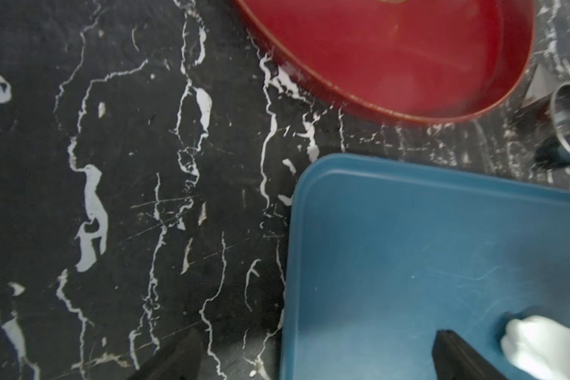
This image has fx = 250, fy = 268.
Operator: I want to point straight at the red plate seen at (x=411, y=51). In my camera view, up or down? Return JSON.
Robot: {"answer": "up"}
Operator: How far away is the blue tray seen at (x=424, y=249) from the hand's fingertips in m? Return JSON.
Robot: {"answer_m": 0.118}
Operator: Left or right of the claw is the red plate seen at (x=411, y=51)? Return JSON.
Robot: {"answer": "right"}
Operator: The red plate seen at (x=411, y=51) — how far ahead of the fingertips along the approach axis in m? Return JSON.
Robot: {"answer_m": 0.188}
